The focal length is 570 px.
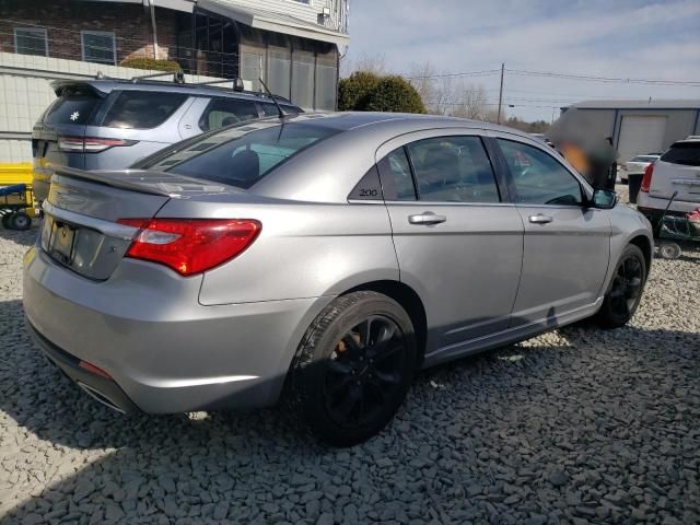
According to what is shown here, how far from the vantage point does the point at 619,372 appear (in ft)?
12.8

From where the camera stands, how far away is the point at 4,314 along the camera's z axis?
14.2ft

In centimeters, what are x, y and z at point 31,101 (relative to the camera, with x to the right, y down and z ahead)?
(-559, -283, 992)

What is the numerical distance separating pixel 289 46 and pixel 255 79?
1.74 meters

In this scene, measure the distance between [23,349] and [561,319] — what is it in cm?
365

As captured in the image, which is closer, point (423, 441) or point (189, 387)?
point (189, 387)

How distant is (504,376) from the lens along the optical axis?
3.75 meters

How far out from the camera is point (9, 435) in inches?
110

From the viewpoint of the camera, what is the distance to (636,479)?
8.81 feet

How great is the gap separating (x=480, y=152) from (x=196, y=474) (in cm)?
237

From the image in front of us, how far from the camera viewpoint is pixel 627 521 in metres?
2.41

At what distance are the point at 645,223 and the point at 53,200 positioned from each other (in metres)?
4.38

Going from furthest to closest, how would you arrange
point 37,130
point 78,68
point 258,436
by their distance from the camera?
point 78,68, point 37,130, point 258,436

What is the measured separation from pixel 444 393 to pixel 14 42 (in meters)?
15.5

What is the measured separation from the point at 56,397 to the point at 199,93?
4.35m

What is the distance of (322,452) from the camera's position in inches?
109

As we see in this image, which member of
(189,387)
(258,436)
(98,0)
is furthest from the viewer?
(98,0)

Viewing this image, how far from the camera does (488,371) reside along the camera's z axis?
3822 mm

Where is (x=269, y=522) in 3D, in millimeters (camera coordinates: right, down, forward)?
(-325, 1049, 2285)

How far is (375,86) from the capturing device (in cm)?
1741

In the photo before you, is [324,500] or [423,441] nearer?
[324,500]

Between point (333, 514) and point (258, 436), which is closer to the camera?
point (333, 514)

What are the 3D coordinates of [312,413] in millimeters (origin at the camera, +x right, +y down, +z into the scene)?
(-171, 686, 2562)
